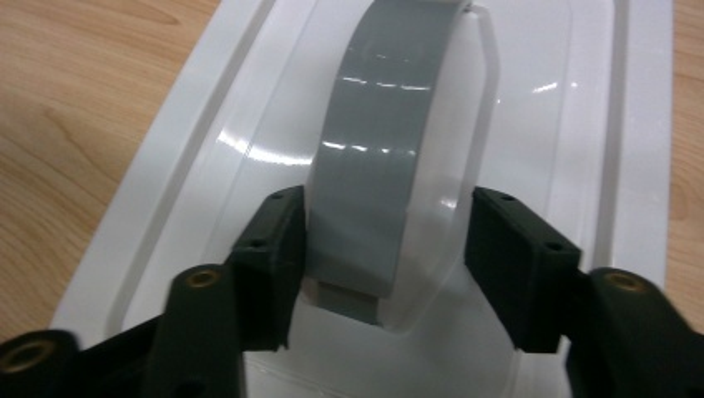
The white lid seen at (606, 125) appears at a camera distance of 0.127 m.
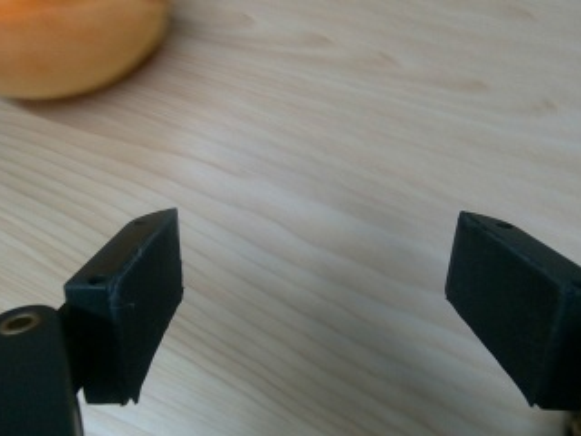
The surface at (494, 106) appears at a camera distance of 0.197 m.
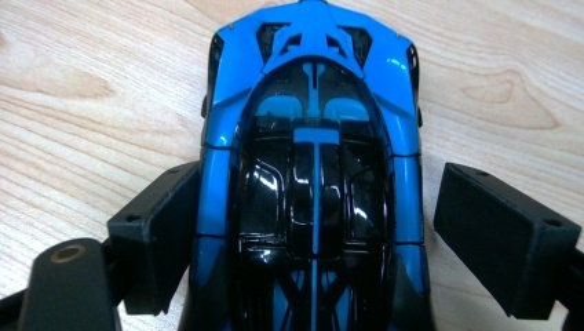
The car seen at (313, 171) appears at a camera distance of 0.072 m.
